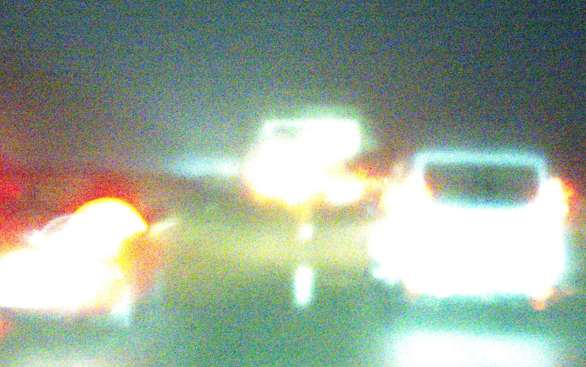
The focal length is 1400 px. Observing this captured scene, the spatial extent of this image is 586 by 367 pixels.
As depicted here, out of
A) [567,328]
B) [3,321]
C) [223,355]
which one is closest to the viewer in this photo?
[3,321]

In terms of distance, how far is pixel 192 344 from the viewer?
1228 centimetres

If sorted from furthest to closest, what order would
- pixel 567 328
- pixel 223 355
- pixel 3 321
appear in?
pixel 567 328
pixel 223 355
pixel 3 321

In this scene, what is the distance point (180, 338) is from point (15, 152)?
3057mm

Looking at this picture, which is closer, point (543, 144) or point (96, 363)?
point (96, 363)

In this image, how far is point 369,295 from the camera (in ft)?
43.0

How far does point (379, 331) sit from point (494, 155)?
199 cm

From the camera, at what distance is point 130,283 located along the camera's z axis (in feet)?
35.3

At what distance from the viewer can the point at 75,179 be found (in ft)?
36.7

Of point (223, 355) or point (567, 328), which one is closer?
point (223, 355)

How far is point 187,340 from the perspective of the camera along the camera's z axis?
1288 cm

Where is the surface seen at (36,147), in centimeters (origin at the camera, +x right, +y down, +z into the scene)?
(-195, -27, 1067)

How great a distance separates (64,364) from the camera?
10.9 meters

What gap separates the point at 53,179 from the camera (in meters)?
10.9

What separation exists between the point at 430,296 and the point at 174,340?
2.50 metres

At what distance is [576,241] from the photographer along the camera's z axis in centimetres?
1328

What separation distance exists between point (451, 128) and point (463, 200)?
72cm

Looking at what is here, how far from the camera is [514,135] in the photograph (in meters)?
13.4

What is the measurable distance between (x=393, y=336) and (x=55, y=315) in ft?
12.8

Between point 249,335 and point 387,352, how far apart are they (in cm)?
152

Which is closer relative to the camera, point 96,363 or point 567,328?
point 96,363

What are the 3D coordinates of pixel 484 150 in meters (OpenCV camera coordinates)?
(1.82, -0.32, 13.36)

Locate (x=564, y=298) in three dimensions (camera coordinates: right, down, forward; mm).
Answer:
(2552, 1073, 13182)
